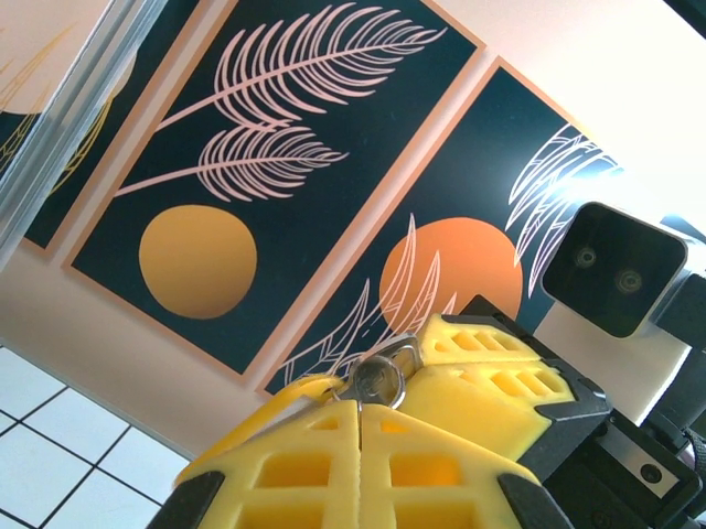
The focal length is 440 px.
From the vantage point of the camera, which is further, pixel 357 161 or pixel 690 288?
pixel 357 161

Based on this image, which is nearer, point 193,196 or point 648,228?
point 648,228

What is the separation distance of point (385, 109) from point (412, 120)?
0.137 ft

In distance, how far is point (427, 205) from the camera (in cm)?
66.0

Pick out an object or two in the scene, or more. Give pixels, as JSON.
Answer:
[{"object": "keyring", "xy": [407, 351]}]

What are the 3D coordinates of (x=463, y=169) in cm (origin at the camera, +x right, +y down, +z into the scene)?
(16.9, -14.6, 65.2)

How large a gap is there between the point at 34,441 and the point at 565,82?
0.835 meters

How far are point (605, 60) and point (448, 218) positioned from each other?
0.320 m

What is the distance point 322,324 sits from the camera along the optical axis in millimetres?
687

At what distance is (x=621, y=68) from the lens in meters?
0.631

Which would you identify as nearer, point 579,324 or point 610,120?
point 579,324

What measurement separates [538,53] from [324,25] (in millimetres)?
310

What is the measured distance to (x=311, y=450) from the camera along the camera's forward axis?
0.072 m

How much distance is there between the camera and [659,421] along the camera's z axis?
0.673ft

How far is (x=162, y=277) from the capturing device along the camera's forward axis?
664 mm

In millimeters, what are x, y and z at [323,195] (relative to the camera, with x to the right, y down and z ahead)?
(-40, -106, 652)

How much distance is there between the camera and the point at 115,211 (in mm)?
644

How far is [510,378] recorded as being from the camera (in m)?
0.130
